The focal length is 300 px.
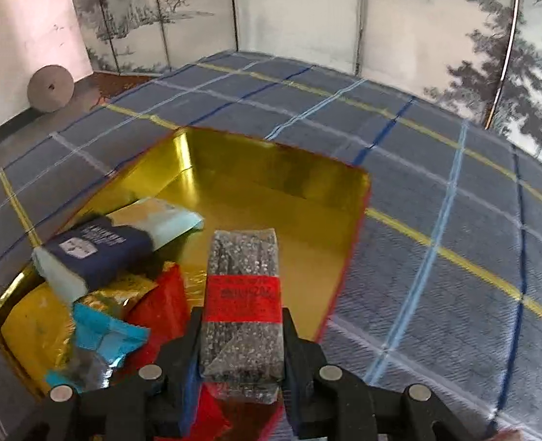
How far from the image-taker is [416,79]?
0.818 meters

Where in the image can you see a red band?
(242, 288)

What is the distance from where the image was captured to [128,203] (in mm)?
222

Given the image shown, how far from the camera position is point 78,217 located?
177 mm

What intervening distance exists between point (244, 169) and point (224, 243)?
0.530 feet

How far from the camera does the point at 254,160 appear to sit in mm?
252

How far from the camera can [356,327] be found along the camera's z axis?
17.8 cm

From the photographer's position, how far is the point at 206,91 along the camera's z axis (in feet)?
1.445

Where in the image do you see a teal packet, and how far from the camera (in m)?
[99, 344], 0.117 m

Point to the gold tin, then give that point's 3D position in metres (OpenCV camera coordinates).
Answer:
(269, 172), at (-0.001, -0.041, 0.254)

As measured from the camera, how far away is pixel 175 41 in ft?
4.033

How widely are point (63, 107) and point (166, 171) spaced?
277.8cm

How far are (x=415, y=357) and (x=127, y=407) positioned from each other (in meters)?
0.171

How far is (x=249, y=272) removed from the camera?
10.4cm

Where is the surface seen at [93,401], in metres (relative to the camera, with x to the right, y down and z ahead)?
(-0.047, 0.049, 0.059)

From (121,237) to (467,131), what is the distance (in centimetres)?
49.5

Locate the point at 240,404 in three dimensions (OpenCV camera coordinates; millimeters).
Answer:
(-15, 101, 141)

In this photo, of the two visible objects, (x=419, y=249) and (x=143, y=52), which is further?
(x=143, y=52)

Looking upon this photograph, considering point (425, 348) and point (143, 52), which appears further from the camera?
point (143, 52)

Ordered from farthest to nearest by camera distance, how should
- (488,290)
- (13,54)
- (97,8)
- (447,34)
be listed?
(13,54)
(97,8)
(447,34)
(488,290)
